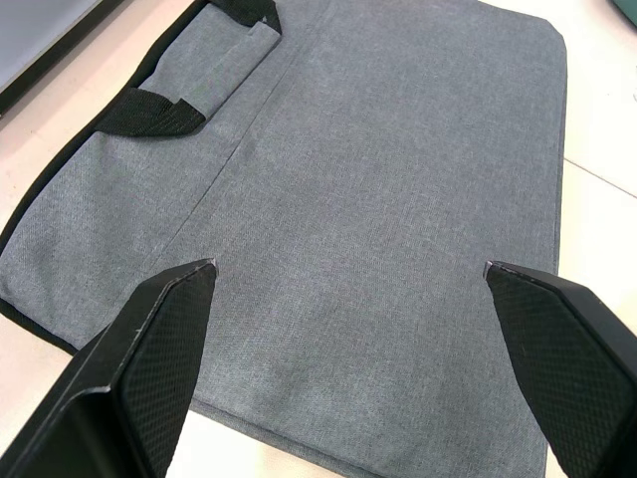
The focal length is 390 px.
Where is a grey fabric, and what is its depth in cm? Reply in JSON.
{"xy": [383, 158], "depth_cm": 23.7}
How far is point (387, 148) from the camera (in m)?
0.24
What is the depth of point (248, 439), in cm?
16.5
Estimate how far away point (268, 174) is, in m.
0.22
